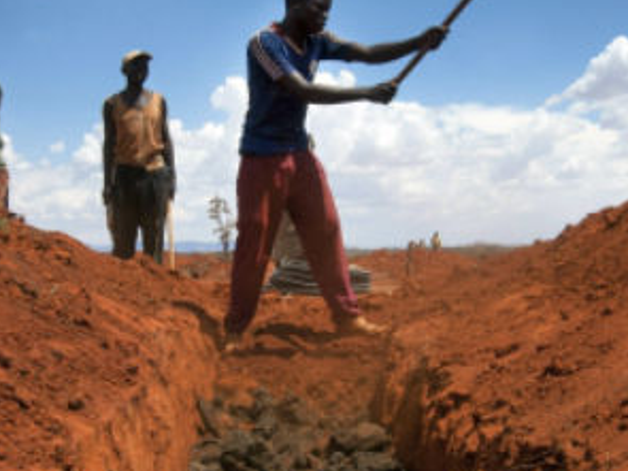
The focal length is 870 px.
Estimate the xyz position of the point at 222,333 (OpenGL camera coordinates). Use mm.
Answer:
(-700, -751, -6638)

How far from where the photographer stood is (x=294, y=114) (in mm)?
5650

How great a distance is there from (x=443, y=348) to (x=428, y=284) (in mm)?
3130

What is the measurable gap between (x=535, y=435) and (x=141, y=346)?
7.37 feet

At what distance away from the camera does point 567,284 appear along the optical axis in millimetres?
5556

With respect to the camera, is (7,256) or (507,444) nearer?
(507,444)

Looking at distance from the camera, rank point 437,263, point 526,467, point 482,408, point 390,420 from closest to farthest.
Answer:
point 526,467, point 482,408, point 390,420, point 437,263

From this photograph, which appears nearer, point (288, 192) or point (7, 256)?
point (7, 256)

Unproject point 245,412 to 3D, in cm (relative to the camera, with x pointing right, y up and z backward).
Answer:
(-47, -123, -599)

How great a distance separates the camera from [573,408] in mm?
3687

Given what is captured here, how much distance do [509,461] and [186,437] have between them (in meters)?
2.10

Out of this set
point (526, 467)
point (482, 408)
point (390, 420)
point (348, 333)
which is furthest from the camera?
point (348, 333)

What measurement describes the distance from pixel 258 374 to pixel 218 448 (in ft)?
4.26

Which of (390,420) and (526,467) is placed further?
(390,420)

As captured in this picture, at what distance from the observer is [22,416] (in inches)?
125

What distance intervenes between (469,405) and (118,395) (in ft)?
5.67

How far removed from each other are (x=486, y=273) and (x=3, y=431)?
5.14 m

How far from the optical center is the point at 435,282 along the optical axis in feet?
27.8

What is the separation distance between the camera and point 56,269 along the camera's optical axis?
5.28 metres

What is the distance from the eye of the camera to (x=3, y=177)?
22.2 ft

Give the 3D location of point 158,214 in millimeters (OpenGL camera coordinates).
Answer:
(-1293, 173, -7272)

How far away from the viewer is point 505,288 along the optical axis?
6223 mm

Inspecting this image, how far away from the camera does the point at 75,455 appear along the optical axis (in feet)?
10.2
